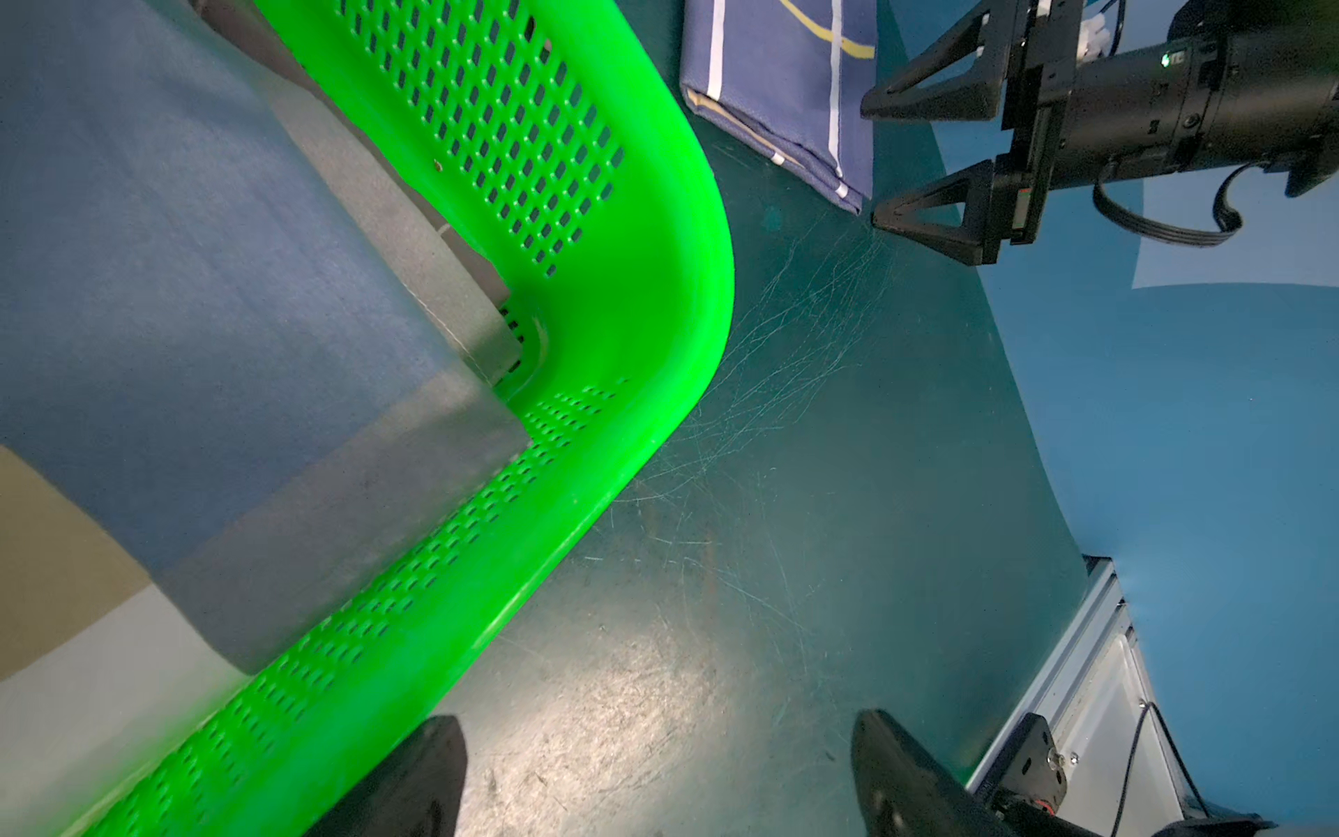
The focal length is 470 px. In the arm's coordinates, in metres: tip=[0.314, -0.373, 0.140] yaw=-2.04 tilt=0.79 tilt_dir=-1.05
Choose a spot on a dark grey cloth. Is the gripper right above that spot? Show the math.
Dark grey cloth: pixel (774, 77)
Where the gripper would land: (524, 597)
Error right in the image ≈ 0.135 m
Error up in the image ≈ 0.286 m
Image right, in the arm's axes = (cos(yaw), sin(yaw)) = (cos(-2.04), sin(-2.04)) = (-0.452, -0.892)
Image up, in the arm's axes = (-sin(yaw), cos(yaw)) = (0.892, -0.452)
Move = error right × image right + error up × image up = 0.135 × (-0.452, -0.892) + 0.286 × (0.892, -0.452) = (0.194, -0.250) m
New position = tip + move = (0.314, -0.373) + (0.194, -0.250) = (0.508, -0.623) m
Length of the move = √(0.194² + (-0.250)²) = 0.316 m
Lined up (within 0.02 m)? 0.316 ≥ 0.02, so no
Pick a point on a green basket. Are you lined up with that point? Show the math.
Green basket: pixel (513, 102)
Where the gripper would land: (524, 597)
Error right in the image ≈ -0.026 m
Error up in the image ≈ 0.164 m
Image right, in the arm's axes = (cos(yaw), sin(yaw)) = (cos(-2.04), sin(-2.04)) = (-0.452, -0.892)
Image up, in the arm's axes = (-sin(yaw), cos(yaw)) = (0.892, -0.452)
Move = error right × image right + error up × image up = -0.026 × (-0.452, -0.892) + 0.164 × (0.892, -0.452) = (0.158, -0.051) m
New position = tip + move = (0.314, -0.373) + (0.158, -0.051) = (0.472, -0.424) m
Length of the move = √(0.158² + (-0.051)²) = 0.166 m
Lined up (within 0.02 m)? 0.166 ≥ 0.02, so no
